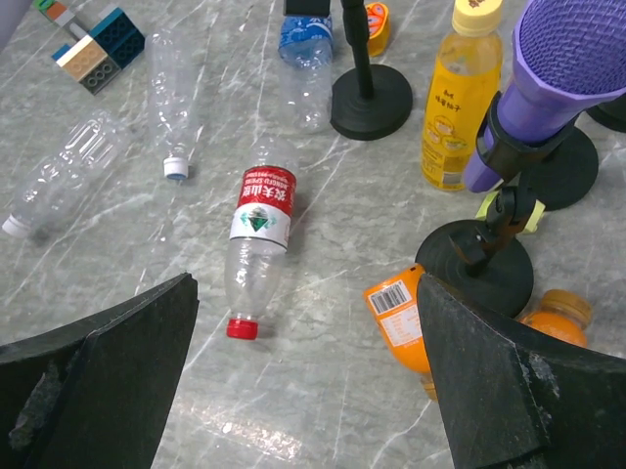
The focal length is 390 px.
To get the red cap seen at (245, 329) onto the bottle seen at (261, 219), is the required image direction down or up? up
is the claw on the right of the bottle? yes
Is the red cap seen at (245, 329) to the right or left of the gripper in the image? left
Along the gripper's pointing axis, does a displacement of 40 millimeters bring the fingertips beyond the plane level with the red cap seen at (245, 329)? no
